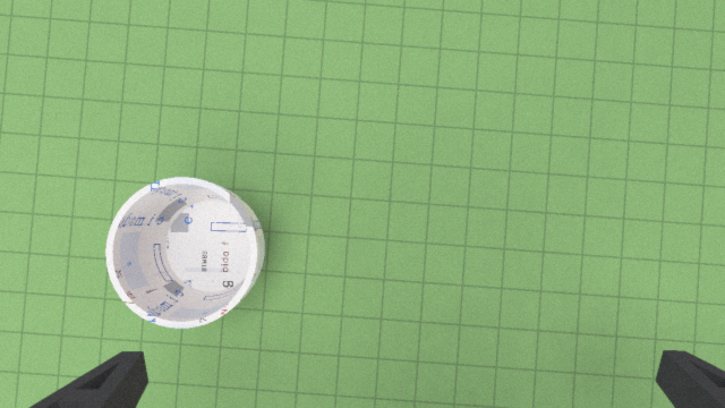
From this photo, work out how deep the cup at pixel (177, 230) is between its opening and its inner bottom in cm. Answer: 3 centimeters.
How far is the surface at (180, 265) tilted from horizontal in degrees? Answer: 0 degrees.
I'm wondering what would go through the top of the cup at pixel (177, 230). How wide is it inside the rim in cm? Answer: 4 centimeters.
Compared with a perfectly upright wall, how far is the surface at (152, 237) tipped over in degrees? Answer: 13 degrees.
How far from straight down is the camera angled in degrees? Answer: 1 degree.
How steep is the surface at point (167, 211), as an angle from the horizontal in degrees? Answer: 77 degrees.
